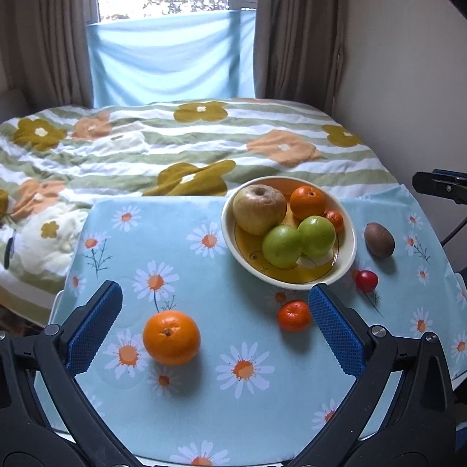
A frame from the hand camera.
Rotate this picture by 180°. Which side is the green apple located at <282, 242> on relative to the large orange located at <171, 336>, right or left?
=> left
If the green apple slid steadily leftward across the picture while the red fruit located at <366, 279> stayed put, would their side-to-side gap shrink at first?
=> no
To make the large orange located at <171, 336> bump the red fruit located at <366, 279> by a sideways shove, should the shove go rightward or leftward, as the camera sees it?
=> rightward
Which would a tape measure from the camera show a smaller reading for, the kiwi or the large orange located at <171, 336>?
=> the large orange
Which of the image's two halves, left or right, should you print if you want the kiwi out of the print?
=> left
